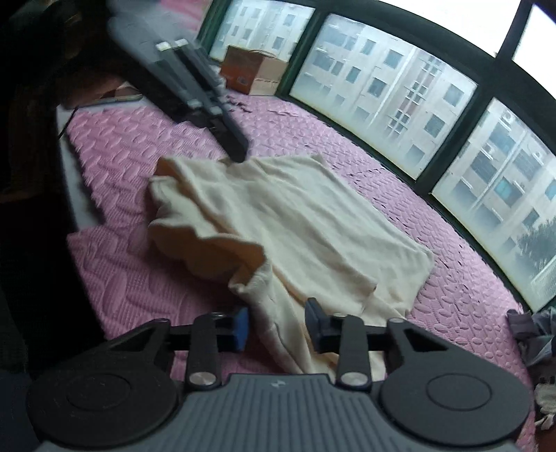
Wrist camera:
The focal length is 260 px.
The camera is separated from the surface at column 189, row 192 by 9.1 in.
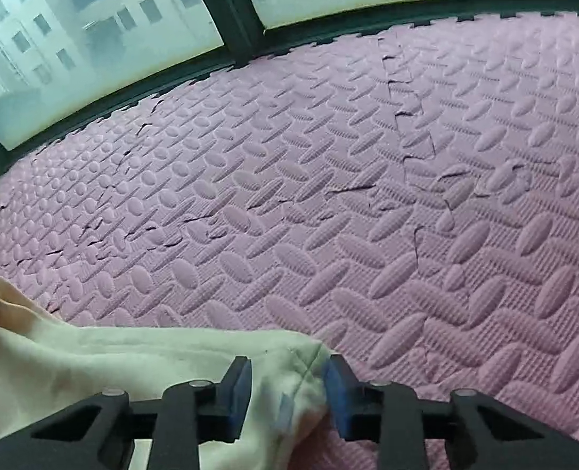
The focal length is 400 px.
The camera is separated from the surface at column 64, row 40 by 20.2 in.
